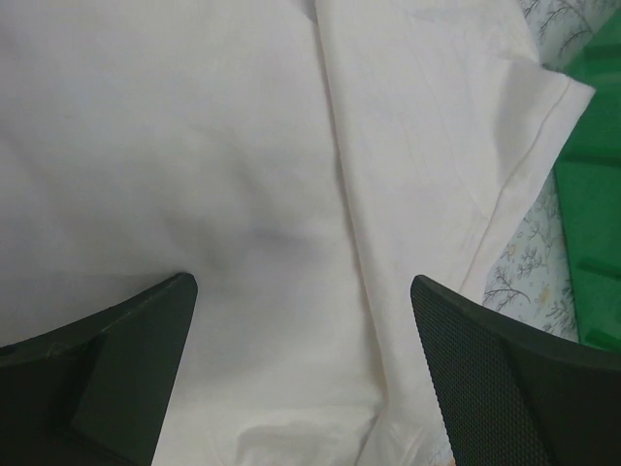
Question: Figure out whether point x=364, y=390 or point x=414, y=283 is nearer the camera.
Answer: Point x=414, y=283 is nearer.

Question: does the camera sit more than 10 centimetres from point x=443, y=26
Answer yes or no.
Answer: yes

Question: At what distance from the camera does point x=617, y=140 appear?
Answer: Roughly 23.4 centimetres.

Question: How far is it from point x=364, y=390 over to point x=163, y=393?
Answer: I'd say 15.3 centimetres.

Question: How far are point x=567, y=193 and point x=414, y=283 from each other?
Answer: Approximately 23.1 centimetres.

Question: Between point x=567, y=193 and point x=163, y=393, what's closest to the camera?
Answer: Point x=163, y=393 is closer.

